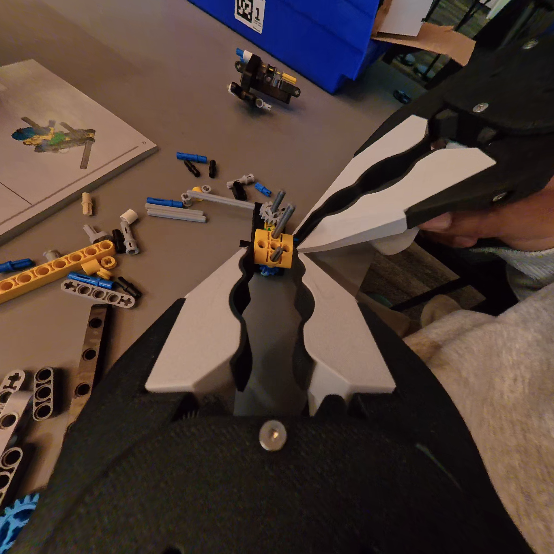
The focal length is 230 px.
**What's the z-distance of point [459, 230] from the camera?**
13.9 cm

**does the blue bin near [314, 42] exceed 60 cm in distance from the camera**
no

**Which has more distance from the camera: the small assembly near [272, 245] or the grey table near [185, 89]?**
the grey table

